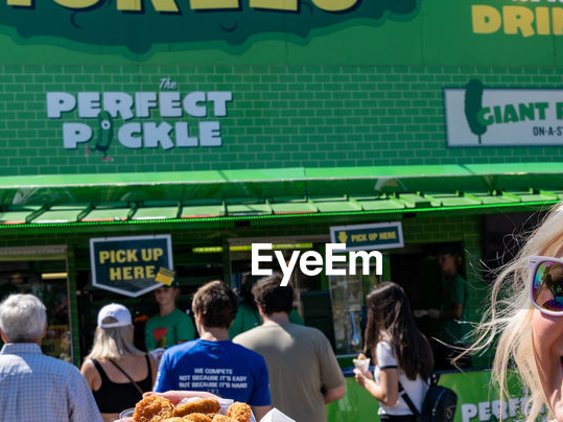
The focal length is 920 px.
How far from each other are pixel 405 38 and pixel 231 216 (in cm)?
346

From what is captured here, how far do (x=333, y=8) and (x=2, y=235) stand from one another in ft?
14.3

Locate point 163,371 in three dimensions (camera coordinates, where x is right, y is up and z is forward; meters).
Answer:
(-0.62, -0.86, 5.02)

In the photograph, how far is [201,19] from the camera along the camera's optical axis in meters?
10.2

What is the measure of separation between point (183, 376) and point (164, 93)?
563 centimetres

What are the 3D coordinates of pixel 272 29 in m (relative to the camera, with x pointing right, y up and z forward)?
(-0.08, 1.97, 10.26)

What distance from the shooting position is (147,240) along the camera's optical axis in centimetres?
854

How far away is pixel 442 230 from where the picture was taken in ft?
36.0

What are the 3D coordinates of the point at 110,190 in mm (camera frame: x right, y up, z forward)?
(-1544, 178, 8796)

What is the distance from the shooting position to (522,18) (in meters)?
10.5

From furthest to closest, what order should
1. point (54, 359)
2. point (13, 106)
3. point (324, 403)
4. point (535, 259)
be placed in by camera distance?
point (13, 106) → point (324, 403) → point (54, 359) → point (535, 259)

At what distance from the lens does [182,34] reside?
10.2 meters

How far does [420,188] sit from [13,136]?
4199mm

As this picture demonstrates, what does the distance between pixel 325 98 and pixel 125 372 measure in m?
4.77

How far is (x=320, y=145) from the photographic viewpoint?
33.8 feet

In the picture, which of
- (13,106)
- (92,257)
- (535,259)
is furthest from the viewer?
(13,106)

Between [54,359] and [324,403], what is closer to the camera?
[54,359]

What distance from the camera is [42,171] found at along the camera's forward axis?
32.7ft

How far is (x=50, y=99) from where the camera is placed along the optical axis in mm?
10019

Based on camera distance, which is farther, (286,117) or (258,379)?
(286,117)

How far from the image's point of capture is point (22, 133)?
9987mm

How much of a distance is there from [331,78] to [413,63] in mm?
951

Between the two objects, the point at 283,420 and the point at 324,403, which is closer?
the point at 283,420
